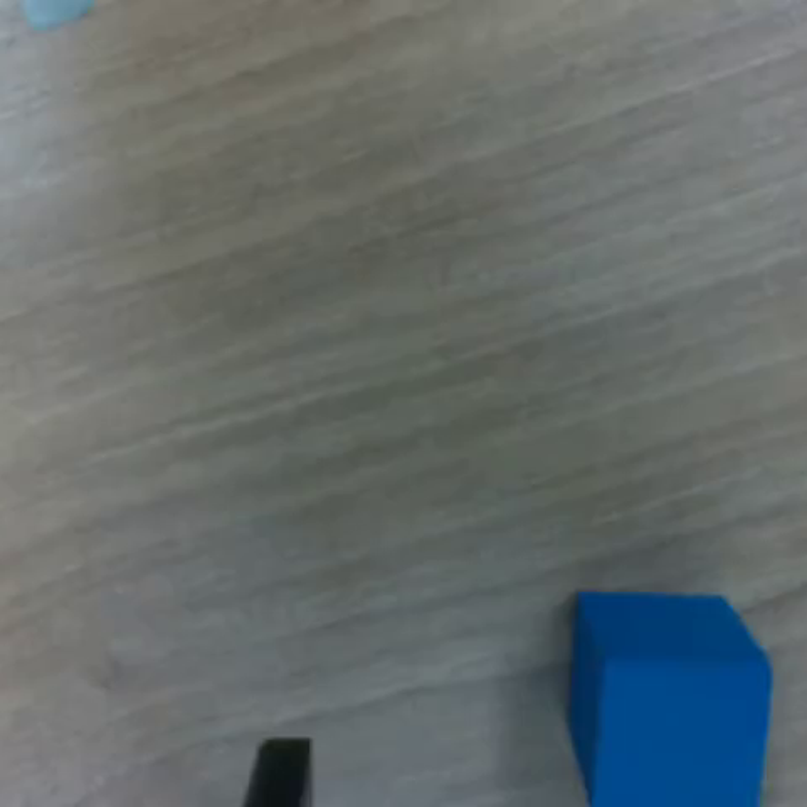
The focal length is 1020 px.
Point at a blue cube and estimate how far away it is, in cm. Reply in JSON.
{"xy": [671, 673], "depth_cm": 15.2}
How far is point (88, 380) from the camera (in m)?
0.173
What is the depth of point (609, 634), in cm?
16.1
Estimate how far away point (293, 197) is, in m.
0.164
